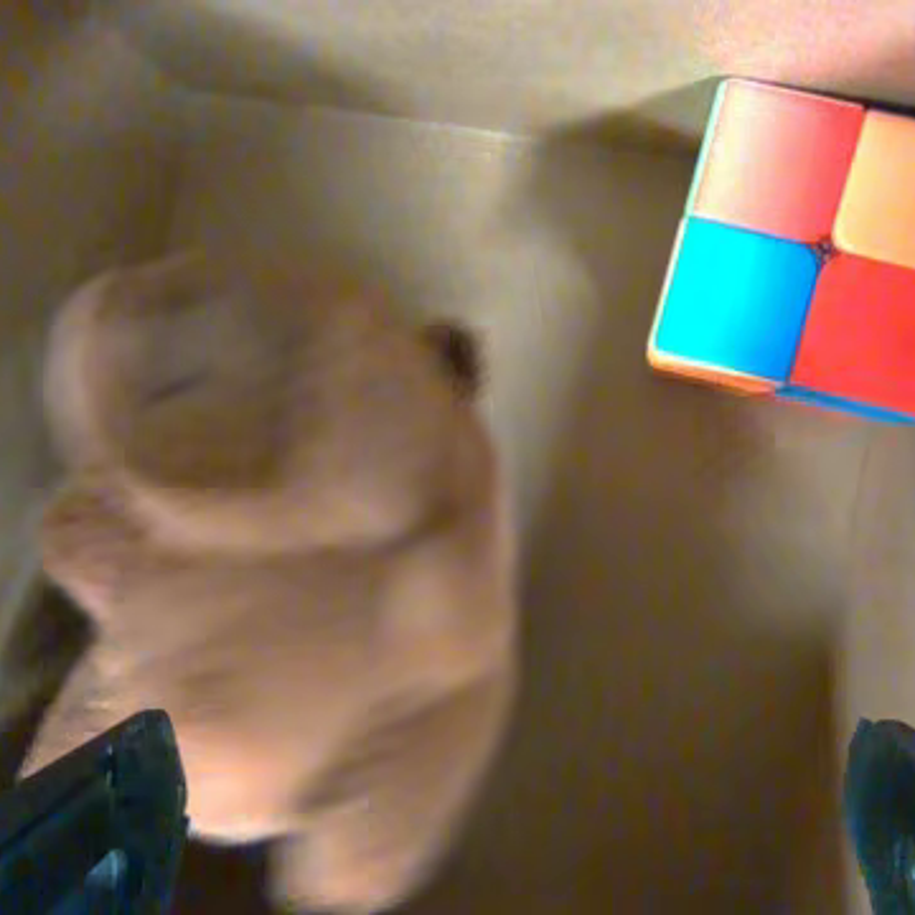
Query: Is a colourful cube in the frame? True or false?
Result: True
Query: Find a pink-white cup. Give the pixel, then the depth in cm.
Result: I don't see a pink-white cup.
